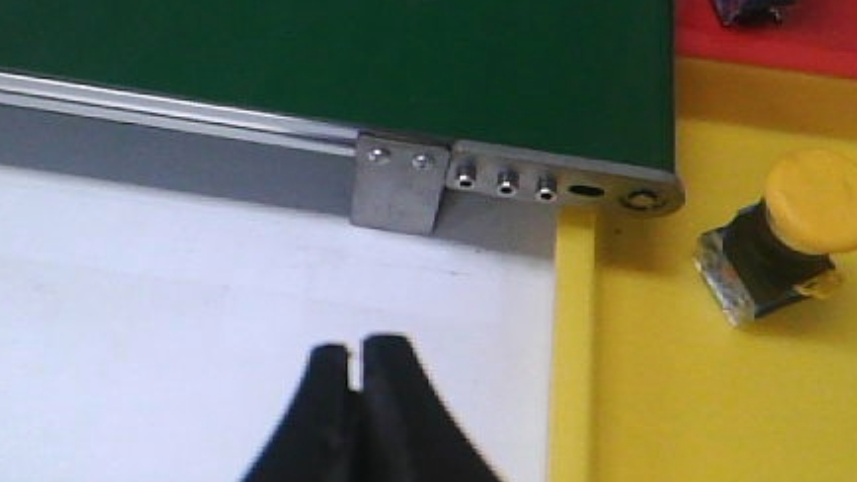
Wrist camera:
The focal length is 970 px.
Query: left or right to line up w/ the yellow tray at (779, 479)?
Result: right
Query: distance camera the yellow button at (822, 198)
Result: 12.8 in
Query: Depth estimate for the yellow tray at (779, 479), please.
Result: 13.8 in
